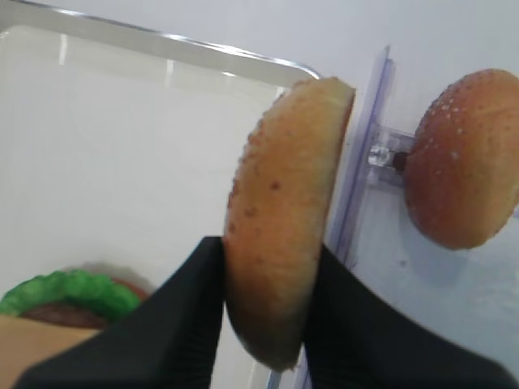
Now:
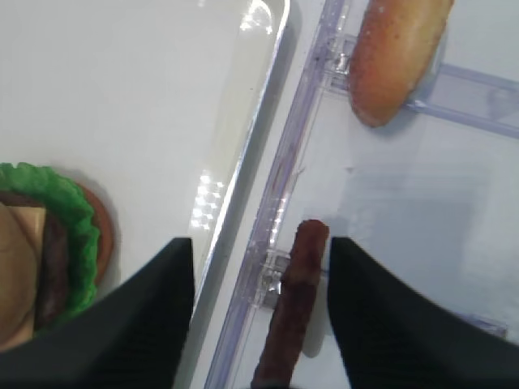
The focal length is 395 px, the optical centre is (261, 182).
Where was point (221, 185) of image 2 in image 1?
hidden
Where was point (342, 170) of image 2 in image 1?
[395, 263]
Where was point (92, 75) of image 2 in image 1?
[137, 171]
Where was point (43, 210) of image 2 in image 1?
hidden
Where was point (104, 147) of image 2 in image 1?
[153, 244]
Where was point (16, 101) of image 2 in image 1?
[61, 198]
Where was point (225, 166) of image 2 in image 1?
hidden
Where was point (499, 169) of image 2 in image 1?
out of view
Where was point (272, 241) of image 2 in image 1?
hidden
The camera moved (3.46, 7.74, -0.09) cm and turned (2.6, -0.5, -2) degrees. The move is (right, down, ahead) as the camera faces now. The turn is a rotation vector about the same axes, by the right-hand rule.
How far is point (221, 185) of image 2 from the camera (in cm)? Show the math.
Match in image 1: hidden, so can't triangulate
Depth ~ 26.8 cm
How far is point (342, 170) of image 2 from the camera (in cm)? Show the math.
Match in image 1: (395, 263)
Lens distortion: small
Without the rotation = (395, 263) rotated by (-2.6, 0.5, 2) degrees = (397, 287)
Parallax in y = 287 - 170 = 117 px
Pixels from centre = 287 - 182 = 105 px
Depth = (focal length * move down - pixels from centre * move ahead) / parallax = (395 * 7.74 - 105 * (-0.09)) / 117 = (3057.3 - (-9.45)) / 117 = 3066.75 / 117 = 26.2 cm
